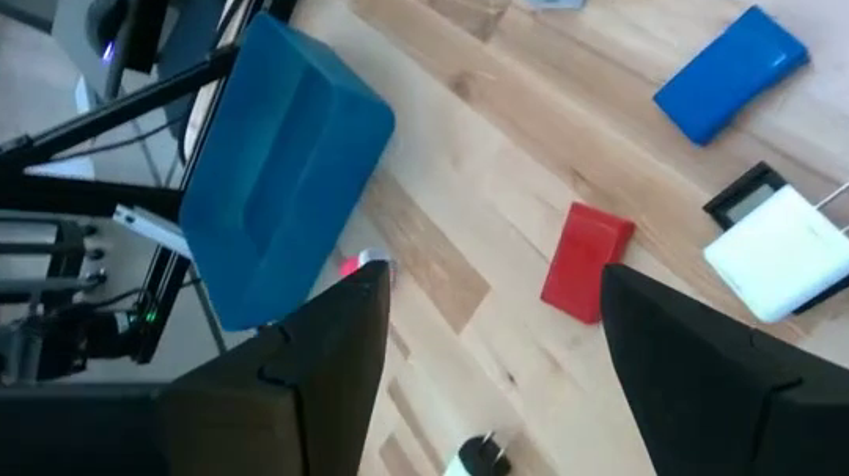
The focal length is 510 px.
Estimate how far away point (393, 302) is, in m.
0.415
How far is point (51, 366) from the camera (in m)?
0.666
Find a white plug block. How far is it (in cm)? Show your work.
Pixel: (786, 250)
Edges: (737, 294), (829, 221)
Apparent span = √((829 − 737)² + (294 − 221)²) = 117 px
True span ≈ 4.4 cm
Distance from the camera = focal length × true span ÷ apparent span = 510 × 4.4 ÷ 117 = 19.2 cm
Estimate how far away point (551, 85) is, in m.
0.334
